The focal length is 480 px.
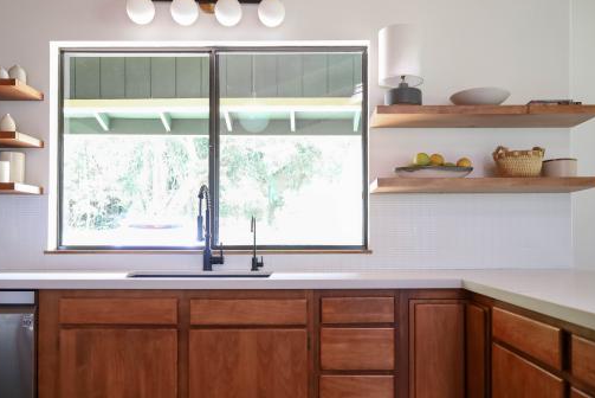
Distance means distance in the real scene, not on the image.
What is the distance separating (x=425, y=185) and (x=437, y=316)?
686mm

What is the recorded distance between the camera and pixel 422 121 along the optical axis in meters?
2.61

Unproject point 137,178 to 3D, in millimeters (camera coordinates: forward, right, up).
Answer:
(2938, -970, 124)

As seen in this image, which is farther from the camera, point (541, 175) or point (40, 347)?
point (541, 175)

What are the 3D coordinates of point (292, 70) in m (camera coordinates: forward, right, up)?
(2.94, -0.03, 0.78)

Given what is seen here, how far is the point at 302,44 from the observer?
2872 mm

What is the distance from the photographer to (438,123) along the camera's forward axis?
2.66 m

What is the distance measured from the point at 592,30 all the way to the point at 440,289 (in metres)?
2.58

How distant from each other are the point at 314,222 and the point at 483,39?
145 centimetres

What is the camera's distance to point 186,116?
2.93m

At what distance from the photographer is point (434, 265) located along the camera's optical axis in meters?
2.74

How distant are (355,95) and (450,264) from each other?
1.15m

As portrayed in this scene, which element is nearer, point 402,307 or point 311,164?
point 402,307

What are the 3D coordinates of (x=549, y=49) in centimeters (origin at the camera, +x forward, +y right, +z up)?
(277, 146, 87)

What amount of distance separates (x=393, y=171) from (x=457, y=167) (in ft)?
1.32

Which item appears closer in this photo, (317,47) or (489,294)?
(489,294)

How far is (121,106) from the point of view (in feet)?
9.75

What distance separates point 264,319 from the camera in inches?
83.4

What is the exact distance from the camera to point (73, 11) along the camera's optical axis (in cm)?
287

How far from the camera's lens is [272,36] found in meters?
2.83

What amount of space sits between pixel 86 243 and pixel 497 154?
2.42m
